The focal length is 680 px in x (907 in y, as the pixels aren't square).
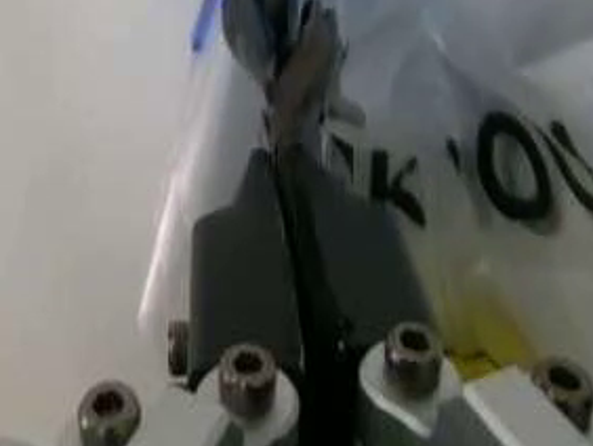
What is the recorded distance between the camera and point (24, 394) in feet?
2.035

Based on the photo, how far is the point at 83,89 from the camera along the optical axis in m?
0.464

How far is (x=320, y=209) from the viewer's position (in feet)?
0.409

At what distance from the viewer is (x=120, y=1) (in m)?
0.425

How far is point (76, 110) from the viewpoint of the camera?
472 mm

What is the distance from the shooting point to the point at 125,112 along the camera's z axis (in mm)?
453

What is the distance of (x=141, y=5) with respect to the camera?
16.49 inches

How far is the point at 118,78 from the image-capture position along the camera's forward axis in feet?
1.466

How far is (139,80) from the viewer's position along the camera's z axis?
1.436 ft
